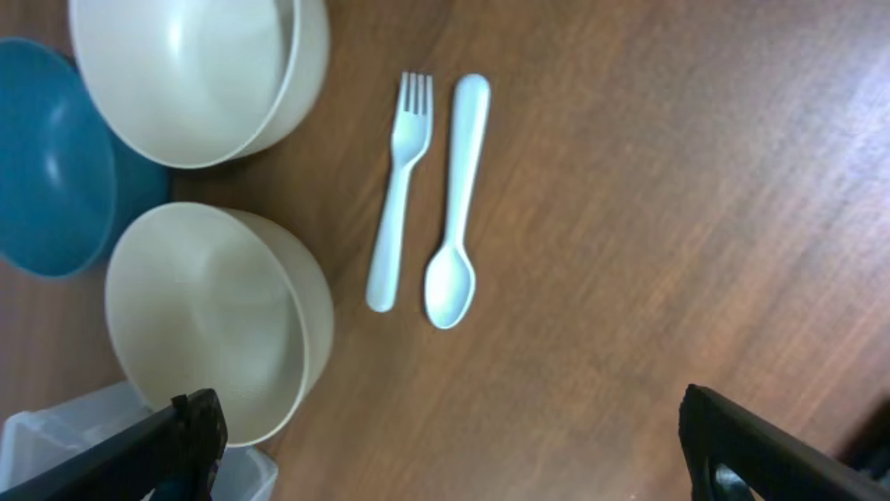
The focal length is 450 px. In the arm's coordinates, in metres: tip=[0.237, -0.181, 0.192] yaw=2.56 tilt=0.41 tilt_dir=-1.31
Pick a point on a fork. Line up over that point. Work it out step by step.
Fork: at (412, 127)
Going straight down, the gripper lands at: (541, 255)
Offset right in the picture ≈ -0.084 m
Offset up in the picture ≈ 0.081 m
Picture right, in the arm's axes = (cos(yaw), sin(yaw)) = (cos(2.56), sin(2.56)) = (-0.836, 0.549)
Picture up, in the arm's axes = (-sin(yaw), cos(yaw)) = (-0.549, -0.836)
Move = offset right · picture right + offset up · picture up = -0.084 · (-0.836, 0.549) + 0.081 · (-0.549, -0.836) = (0.026, -0.114) m
Goal = tip + move = (0.237, -0.181) + (0.026, -0.114) = (0.263, -0.295) m
Distance to move = √(0.026² + (-0.114)²) = 0.117 m
Already lined up (within 0.02 m)? 0.117 ≥ 0.02, so no
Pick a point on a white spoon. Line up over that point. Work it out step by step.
White spoon: at (449, 287)
Going straight down, the gripper lands at: (541, 255)
Offset right in the picture ≈ -0.059 m
Offset up in the picture ≈ -0.023 m
Picture right, in the arm's axes = (cos(yaw), sin(yaw)) = (cos(2.56), sin(2.56)) = (-0.836, 0.549)
Picture up, in the arm's axes = (-sin(yaw), cos(yaw)) = (-0.549, -0.836)
Move = offset right · picture right + offset up · picture up = -0.059 · (-0.836, 0.549) + (-0.023) · (-0.549, -0.836) = (0.062, -0.013) m
Goal = tip + move = (0.237, -0.181) + (0.062, -0.013) = (0.299, -0.194) m
Distance to move = √(0.062² + (-0.013)²) = 0.063 m
Already lined up (within 0.02 m)? 0.063 ≥ 0.02, so no
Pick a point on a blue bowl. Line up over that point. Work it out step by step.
Blue bowl: at (81, 185)
Going straight down, the gripper lands at: (541, 255)
Offset right in the picture ≈ -0.394 m
Offset up in the picture ≈ 0.042 m
Picture right, in the arm's axes = (cos(yaw), sin(yaw)) = (cos(2.56), sin(2.56)) = (-0.836, 0.549)
Picture up, in the arm's axes = (-sin(yaw), cos(yaw)) = (-0.549, -0.836)
Move = offset right · picture right + offset up · picture up = -0.394 · (-0.836, 0.549) + 0.042 · (-0.549, -0.836) = (0.306, -0.251) m
Goal = tip + move = (0.237, -0.181) + (0.306, -0.251) = (0.543, -0.432) m
Distance to move = √(0.306² + (-0.251)²) = 0.396 m
Already lined up (within 0.02 m)? 0.396 ≥ 0.02, so no
